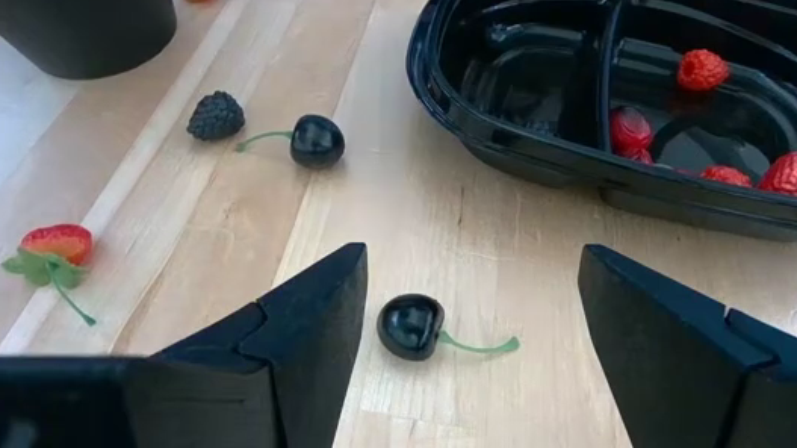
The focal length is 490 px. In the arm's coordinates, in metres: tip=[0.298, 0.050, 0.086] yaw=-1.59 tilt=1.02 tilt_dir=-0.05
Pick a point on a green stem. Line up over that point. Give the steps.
Green stem: pixel (510, 347)
Spot straight below the gripper: (449, 388)
Offset right in the image ≈ 0.025 m
Offset up in the image ≈ 0.015 m
Image right, in the arm's axes = (cos(yaw), sin(yaw)) = (cos(-1.59), sin(-1.59)) = (-0.019, -1.000)
Image up, in the arm's axes = (-sin(yaw), cos(yaw)) = (1.000, -0.019)
Move = offset right × image right + offset up × image up = 0.025 × (-0.019, -1.000) + 0.015 × (1.000, -0.019) = (0.015, -0.025) m
Target = tip + move = (0.298, 0.050) + (0.015, -0.025) = (0.313, 0.025) m
Distance to move = √(0.015² + (-0.025)²) = 0.029 m
Lined up already (within 0.02 m)? 0.029 ≥ 0.02, so no
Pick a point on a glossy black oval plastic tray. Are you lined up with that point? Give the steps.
Glossy black oval plastic tray: pixel (557, 29)
Spot straight below the gripper: (449, 388)
Offset right in the image ≈ 0.069 m
Offset up in the image ≈ 0.202 m
Image right, in the arm's axes = (cos(yaw), sin(yaw)) = (cos(-1.59), sin(-1.59)) = (-0.019, -1.000)
Image up, in the arm's axes = (-sin(yaw), cos(yaw)) = (1.000, -0.019)
Move = offset right × image right + offset up × image up = 0.069 × (-0.019, -1.000) + 0.202 × (1.000, -0.019) = (0.201, -0.073) m
Target = tip + move = (0.298, 0.050) + (0.201, -0.073) = (0.499, -0.023) m
Distance to move = √(0.201² + (-0.073)²) = 0.214 m
Lined up (within 0.02 m)? 0.214 ≥ 0.02, so no
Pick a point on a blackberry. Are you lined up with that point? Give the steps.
Blackberry: pixel (218, 121)
Spot straight below the gripper: (449, 388)
Offset right in the image ≈ -0.111 m
Offset up in the image ≈ 0.119 m
Image right, in the arm's axes = (cos(yaw), sin(yaw)) = (cos(-1.59), sin(-1.59)) = (-0.019, -1.000)
Image up, in the arm's axes = (-sin(yaw), cos(yaw)) = (1.000, -0.019)
Move = offset right × image right + offset up × image up = -0.111 × (-0.019, -1.000) + 0.119 × (1.000, -0.019) = (0.121, 0.109) m
Target = tip + move = (0.298, 0.050) + (0.121, 0.109) = (0.419, 0.159) m
Distance to move = √(0.121² + 0.109²) = 0.163 m
Lined up (within 0.02 m)? 0.163 ≥ 0.02, so no
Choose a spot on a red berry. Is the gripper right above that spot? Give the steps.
Red berry: pixel (702, 74)
Spot straight below the gripper: (449, 388)
Offset right in the image ≈ 0.144 m
Offset up in the image ≈ 0.161 m
Image right, in the arm's axes = (cos(yaw), sin(yaw)) = (cos(-1.59), sin(-1.59)) = (-0.019, -1.000)
Image up, in the arm's axes = (-sin(yaw), cos(yaw)) = (1.000, -0.019)
Move = offset right × image right + offset up × image up = 0.144 × (-0.019, -1.000) + 0.161 × (1.000, -0.019) = (0.158, -0.147) m
Target = tip + move = (0.298, 0.050) + (0.158, -0.147) = (0.456, -0.097) m
Distance to move = √(0.158² + (-0.147)²) = 0.216 m
Lined up (within 0.02 m)? 0.216 ≥ 0.02, so no
